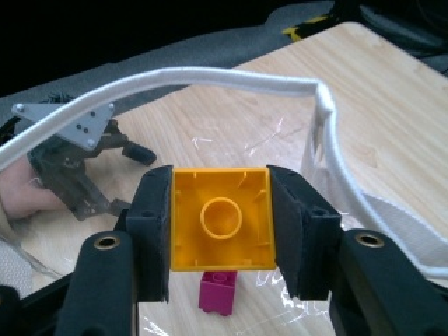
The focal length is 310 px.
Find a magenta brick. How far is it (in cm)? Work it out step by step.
Position in the image: (219, 290)
Edges: (201, 290), (234, 294)
Apparent span = sqrt((234 - 201)^2 + (294 - 290)^2) = 33 px
Real span: about 3.1 cm
Depth = focal length * real span / apparent span = 310 * 3.1 / 33 = 29.1 cm
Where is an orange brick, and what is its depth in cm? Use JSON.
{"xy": [220, 217], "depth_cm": 9.8}
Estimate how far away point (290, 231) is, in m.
0.080
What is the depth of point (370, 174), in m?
0.350
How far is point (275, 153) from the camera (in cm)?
38.3
